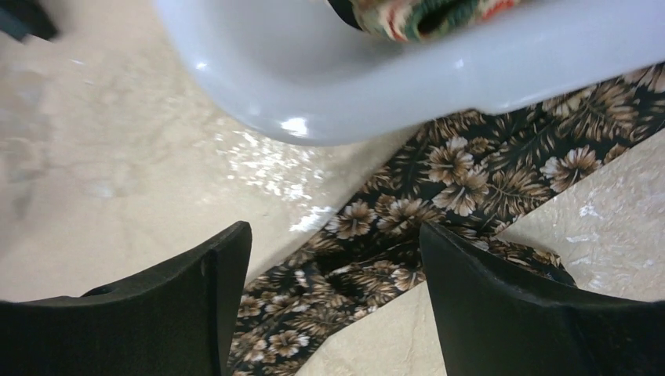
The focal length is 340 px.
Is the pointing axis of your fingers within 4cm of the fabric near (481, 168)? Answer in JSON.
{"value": false}

